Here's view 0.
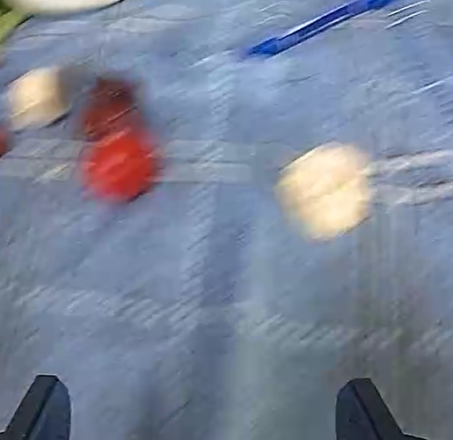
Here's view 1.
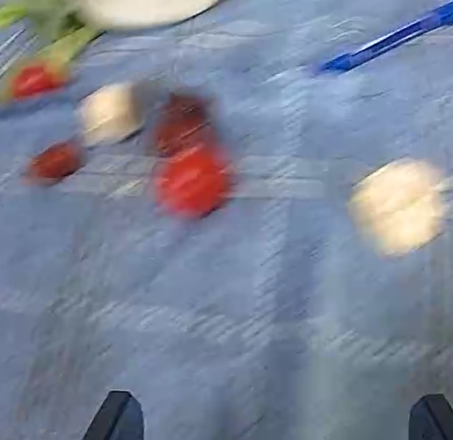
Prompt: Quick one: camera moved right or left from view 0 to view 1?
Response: Left

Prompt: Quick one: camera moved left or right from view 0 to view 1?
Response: Left

